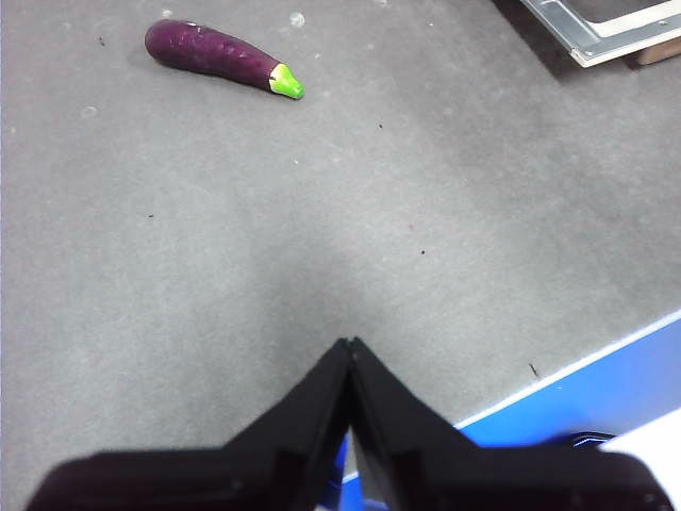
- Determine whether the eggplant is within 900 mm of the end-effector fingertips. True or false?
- True
